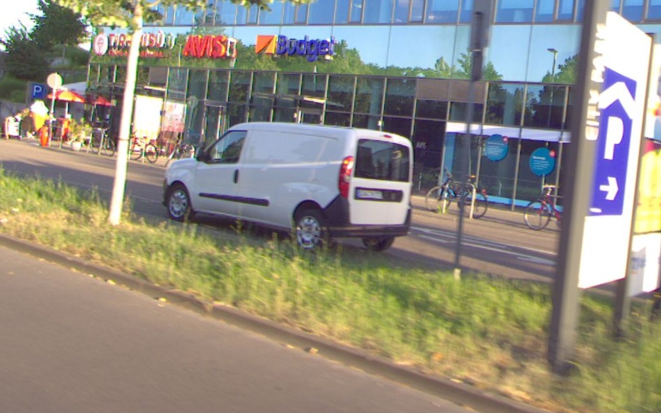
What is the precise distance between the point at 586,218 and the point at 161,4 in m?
7.05

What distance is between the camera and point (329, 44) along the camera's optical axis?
24674 millimetres

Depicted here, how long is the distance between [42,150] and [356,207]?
2353cm

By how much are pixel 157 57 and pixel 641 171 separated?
28400 millimetres

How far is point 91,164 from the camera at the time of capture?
1000 inches

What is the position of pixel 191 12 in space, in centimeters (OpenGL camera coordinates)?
(-187, 258, -985)

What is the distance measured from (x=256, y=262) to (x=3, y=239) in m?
3.24

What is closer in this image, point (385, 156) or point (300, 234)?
point (300, 234)

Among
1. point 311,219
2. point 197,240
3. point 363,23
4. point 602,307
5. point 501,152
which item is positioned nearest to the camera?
point 602,307

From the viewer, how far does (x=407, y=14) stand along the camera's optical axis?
2269 centimetres

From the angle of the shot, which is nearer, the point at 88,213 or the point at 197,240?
the point at 197,240

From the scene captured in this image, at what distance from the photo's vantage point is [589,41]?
485 cm

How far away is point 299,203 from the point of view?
10375mm

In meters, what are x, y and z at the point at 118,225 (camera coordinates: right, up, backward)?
(-2.80, -0.24, -10.04)

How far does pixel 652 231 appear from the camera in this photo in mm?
6705

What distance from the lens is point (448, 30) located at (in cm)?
2163

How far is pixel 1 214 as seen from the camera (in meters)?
10.5

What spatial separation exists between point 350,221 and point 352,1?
53.4 ft

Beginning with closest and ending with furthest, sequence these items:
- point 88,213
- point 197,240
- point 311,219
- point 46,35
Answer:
point 197,240 < point 311,219 < point 88,213 < point 46,35

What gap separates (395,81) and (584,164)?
61.9ft

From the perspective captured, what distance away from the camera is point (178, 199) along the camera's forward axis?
1238 cm

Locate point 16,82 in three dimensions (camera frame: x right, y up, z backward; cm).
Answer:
(-2250, 888, -5489)
